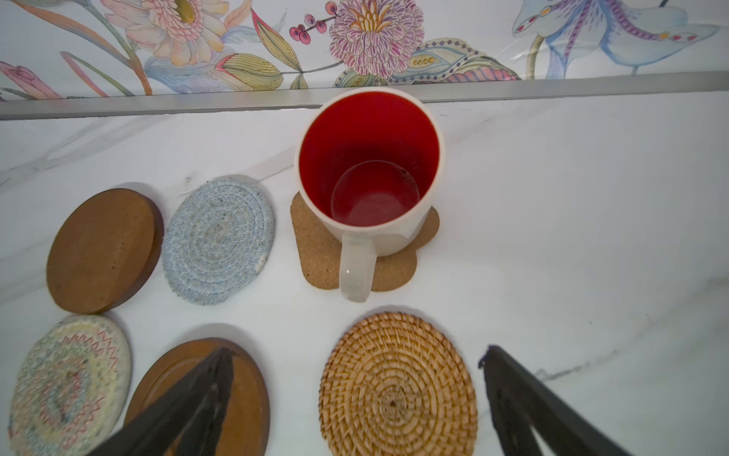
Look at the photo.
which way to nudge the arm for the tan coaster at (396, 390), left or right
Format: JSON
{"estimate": "right"}
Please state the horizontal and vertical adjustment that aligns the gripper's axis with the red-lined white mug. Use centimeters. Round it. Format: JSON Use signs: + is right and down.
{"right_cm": 1, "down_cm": -3}
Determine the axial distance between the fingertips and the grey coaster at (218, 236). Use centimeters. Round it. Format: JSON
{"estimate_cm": 13}
